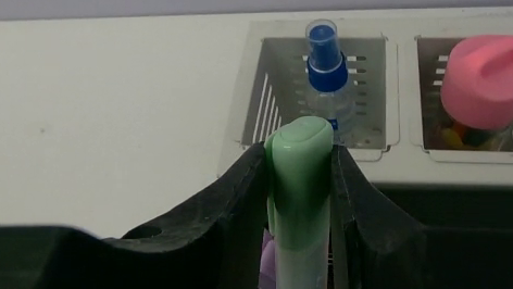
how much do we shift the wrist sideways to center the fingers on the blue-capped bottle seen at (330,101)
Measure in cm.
Should be 1.5 cm right.
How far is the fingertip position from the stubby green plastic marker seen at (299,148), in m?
I'd put it at 0.012 m.
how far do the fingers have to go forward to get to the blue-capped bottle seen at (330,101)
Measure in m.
That'd be 0.082 m.
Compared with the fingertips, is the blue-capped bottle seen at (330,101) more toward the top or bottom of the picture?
The blue-capped bottle seen at (330,101) is nearer the top of the picture than the fingertips.
